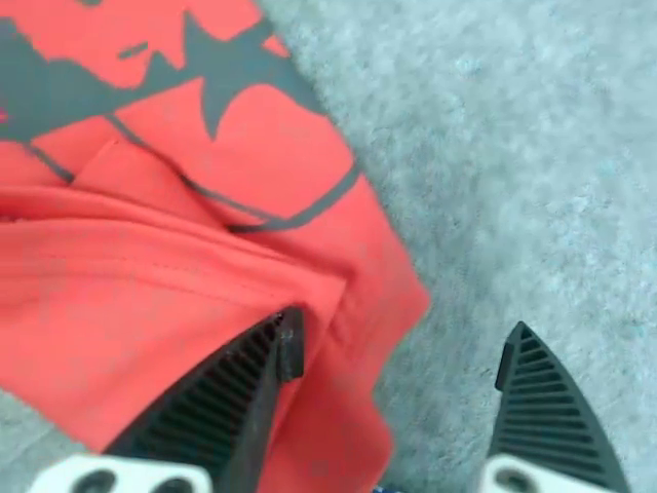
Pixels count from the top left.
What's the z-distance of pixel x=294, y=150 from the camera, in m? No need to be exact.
about 0.14 m

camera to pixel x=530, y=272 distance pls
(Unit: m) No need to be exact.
about 0.20 m

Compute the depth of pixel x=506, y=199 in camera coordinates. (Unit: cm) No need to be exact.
about 19 cm

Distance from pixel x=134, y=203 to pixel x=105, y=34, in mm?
about 49 mm

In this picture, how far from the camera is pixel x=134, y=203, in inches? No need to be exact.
about 5 in

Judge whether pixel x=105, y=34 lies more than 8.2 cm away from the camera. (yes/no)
yes

